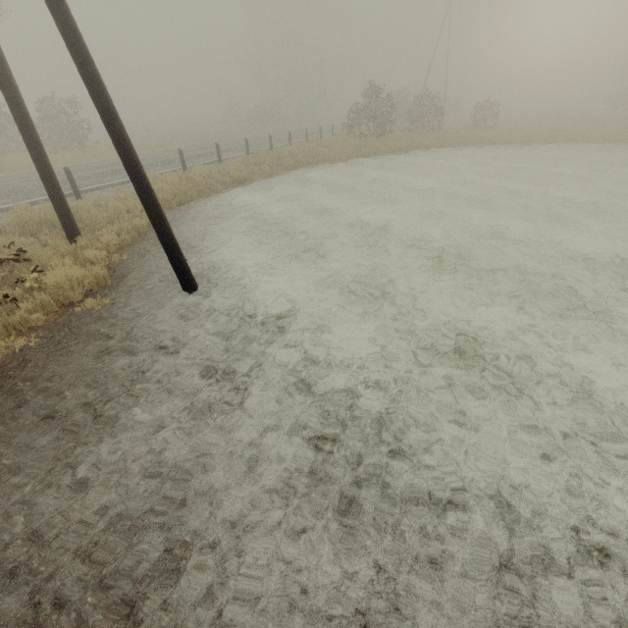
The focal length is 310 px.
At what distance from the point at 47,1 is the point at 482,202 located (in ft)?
38.4

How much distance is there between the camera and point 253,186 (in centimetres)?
1335

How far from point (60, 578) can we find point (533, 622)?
345cm

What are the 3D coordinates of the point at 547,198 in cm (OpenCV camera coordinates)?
(840, -415, 1131)

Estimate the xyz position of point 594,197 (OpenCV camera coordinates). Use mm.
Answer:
(10065, -4178, 11281)

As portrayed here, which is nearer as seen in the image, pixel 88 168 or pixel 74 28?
pixel 74 28

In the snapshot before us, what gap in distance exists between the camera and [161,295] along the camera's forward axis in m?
5.85

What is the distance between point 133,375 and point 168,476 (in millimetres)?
1671

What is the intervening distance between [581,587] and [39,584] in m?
4.05

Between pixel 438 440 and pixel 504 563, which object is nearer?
pixel 504 563

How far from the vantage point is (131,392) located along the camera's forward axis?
3.91 meters

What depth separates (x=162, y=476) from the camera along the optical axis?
303 centimetres

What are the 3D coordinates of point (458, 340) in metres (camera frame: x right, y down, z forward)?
(2.21, 0.40, 4.79)

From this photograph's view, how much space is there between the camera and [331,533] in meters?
2.64

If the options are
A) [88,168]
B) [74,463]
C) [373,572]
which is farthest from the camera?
[88,168]

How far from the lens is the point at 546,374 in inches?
165

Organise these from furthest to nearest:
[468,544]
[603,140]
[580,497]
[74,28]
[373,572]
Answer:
[603,140], [74,28], [580,497], [468,544], [373,572]

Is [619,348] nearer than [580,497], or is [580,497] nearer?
[580,497]

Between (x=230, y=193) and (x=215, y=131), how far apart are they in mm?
27087

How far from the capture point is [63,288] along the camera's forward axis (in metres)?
5.53

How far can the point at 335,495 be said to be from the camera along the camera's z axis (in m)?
2.89
